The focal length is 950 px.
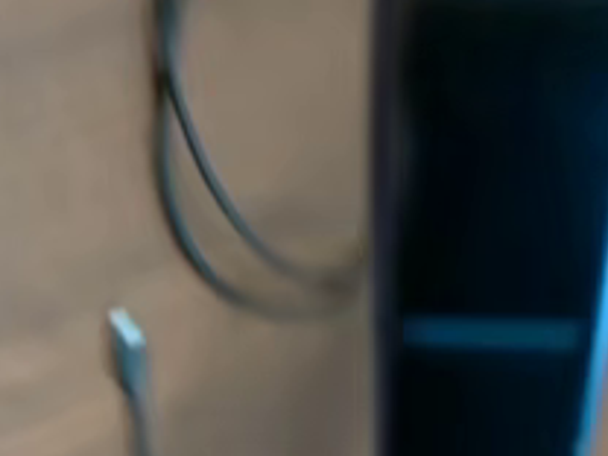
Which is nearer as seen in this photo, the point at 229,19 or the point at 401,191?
the point at 401,191

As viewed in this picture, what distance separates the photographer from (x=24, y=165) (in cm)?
33.5

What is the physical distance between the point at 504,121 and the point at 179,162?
358mm

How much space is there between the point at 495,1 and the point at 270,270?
41.0 cm

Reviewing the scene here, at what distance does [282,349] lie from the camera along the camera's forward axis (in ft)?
1.508

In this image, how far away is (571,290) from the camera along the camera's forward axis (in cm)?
4.3

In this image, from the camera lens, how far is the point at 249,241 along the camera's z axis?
1.413 feet

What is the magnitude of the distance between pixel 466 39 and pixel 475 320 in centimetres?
1.3

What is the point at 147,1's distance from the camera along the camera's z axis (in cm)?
37.0

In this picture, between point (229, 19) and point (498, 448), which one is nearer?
point (498, 448)

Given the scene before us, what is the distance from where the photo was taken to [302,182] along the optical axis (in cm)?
45.7

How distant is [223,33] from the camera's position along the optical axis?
405 millimetres

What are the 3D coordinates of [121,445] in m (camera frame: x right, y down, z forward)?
(-0.072, 0.087, 0.382)

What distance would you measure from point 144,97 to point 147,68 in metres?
0.011

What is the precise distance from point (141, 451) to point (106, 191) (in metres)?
0.108

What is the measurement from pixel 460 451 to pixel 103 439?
13.58 inches

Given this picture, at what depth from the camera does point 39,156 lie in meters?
0.339

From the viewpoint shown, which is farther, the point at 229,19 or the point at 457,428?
the point at 229,19

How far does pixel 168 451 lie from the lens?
404 millimetres

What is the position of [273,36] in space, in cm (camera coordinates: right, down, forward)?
(-1.2, -8.3, 42.9)

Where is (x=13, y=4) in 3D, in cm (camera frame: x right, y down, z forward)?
(-9.3, -7.2, 32.6)
